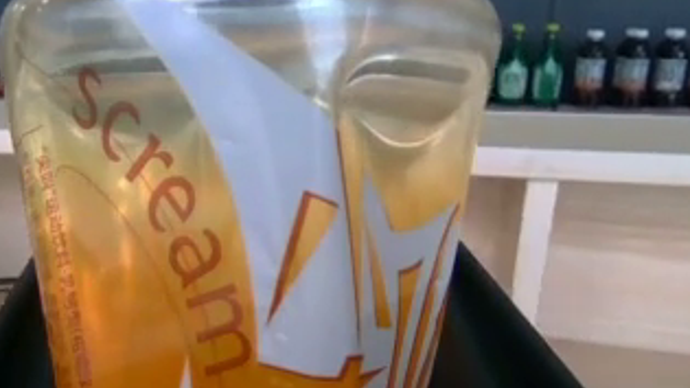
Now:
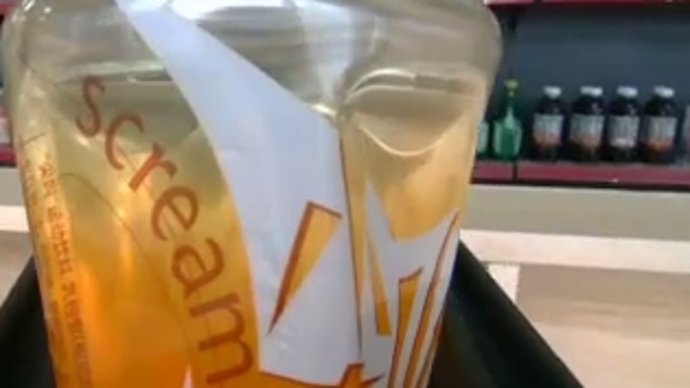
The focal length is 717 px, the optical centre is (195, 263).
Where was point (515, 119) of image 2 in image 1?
[556, 63]
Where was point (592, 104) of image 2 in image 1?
[637, 46]
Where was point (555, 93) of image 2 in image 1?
[598, 35]
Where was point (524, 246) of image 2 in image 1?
[565, 164]
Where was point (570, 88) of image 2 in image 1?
[615, 30]
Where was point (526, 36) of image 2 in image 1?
out of view
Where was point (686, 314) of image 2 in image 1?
out of view
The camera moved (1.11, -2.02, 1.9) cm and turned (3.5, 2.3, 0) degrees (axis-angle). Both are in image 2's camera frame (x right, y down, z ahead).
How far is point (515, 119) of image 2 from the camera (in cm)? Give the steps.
In image 1: (556, 63)
Lens distortion: small
With the camera's turn undone = (556, 63) rotated by (-3.5, -2.3, 0) degrees = (516, 113)
Shift in y = 113 - 119 = -6 px, too small to triangulate
Depth ~ 167.0 cm
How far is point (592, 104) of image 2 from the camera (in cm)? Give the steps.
In image 1: (637, 46)
Lens distortion: small
With the camera's turn undone = (637, 46) rotated by (-3.5, -2.3, 0) degrees = (592, 97)
Shift in y = 97 - 104 = -7 px, too small to triangulate
Depth ~ 160.8 cm
